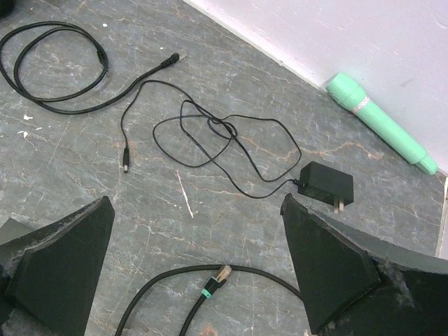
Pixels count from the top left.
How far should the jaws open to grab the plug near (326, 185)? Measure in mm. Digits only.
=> 51
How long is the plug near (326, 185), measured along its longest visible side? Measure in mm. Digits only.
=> 82
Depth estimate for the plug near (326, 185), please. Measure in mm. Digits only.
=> 430
